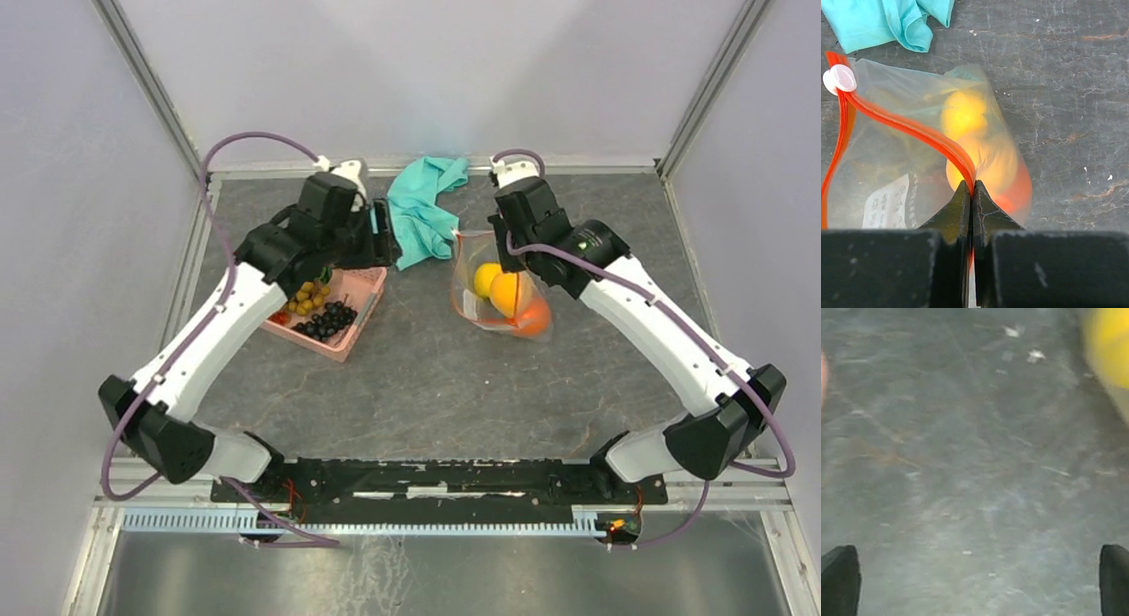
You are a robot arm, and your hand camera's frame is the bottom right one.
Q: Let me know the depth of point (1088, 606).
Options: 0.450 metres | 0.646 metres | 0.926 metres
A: 0.450 metres
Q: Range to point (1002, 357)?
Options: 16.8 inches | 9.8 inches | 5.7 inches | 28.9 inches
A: 16.8 inches
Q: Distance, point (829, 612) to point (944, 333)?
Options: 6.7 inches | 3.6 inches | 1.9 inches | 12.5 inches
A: 12.5 inches
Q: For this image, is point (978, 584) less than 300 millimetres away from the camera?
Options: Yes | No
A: No
